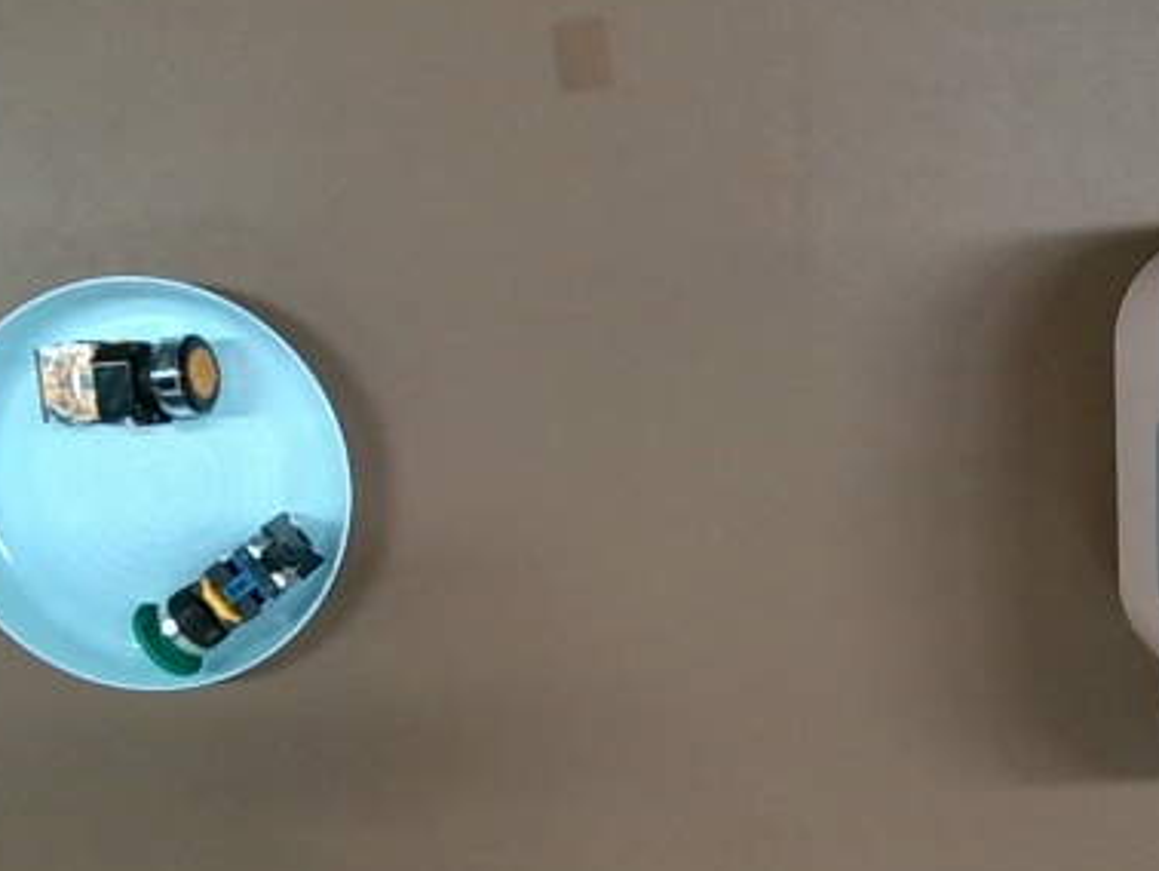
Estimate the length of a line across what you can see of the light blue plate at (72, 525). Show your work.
True size: about 18.3 cm
Opposite edges: (142, 280), (142, 688)
Size in pixels = 688 - 280 = 408 px
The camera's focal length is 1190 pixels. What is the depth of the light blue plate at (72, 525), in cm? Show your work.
Depth = focal length * true size / size in pixels = 1190 * 18.3 / 408 = 53.4 cm
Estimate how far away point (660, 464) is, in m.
0.542
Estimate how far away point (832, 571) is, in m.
0.550
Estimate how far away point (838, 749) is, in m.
0.562
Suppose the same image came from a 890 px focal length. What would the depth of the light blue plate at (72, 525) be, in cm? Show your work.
Depth = focal length * true size / size in pixels = 890 * 18.3 / 408 = 39.9 cm
